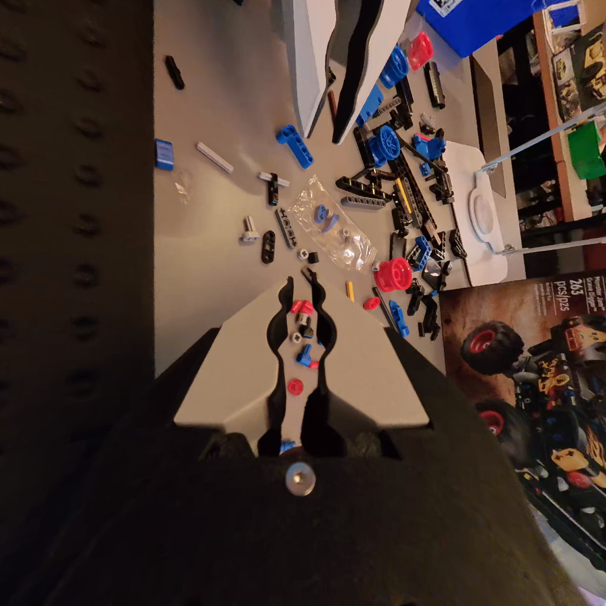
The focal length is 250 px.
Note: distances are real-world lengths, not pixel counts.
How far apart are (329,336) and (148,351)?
0.281 ft

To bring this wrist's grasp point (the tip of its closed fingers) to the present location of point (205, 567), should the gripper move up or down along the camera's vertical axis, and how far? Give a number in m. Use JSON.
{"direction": "down", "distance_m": 0.056}

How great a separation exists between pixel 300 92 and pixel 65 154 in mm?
115

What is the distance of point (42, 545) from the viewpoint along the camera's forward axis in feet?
0.292

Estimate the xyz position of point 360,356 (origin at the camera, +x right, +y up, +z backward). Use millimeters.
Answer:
(19, -17, -83)

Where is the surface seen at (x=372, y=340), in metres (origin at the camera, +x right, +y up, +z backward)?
(0.024, -0.013, -0.089)

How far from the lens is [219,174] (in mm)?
163

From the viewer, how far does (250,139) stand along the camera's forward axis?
17.9 centimetres

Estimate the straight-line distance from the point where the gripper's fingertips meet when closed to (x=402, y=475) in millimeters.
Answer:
115

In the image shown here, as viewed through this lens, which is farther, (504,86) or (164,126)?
(504,86)

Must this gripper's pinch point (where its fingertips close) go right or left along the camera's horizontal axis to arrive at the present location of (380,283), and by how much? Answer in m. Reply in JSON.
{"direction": "right", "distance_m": 0.073}

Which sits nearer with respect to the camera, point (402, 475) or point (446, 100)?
point (402, 475)

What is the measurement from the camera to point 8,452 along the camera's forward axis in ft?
0.285

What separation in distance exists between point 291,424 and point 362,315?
11.2 centimetres

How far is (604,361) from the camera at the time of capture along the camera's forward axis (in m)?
0.203

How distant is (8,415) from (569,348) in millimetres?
356

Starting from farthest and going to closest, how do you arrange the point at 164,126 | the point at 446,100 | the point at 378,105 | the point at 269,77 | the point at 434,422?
the point at 446,100 > the point at 378,105 > the point at 269,77 > the point at 164,126 > the point at 434,422

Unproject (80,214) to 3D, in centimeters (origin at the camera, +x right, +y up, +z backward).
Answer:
(-9.2, 3.6, -10.5)

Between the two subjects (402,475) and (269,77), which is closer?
(402,475)

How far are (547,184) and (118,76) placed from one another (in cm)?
239.9

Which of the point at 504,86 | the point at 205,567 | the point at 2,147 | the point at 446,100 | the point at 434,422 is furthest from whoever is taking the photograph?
the point at 504,86

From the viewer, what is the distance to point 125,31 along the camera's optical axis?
0.123 metres

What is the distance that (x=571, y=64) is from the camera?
1.311 m

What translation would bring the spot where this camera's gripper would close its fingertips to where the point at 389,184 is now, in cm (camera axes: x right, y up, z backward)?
(9.3, 11.3, -12.2)

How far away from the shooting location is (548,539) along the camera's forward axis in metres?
0.226

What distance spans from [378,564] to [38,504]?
0.120 meters

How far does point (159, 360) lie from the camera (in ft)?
0.436
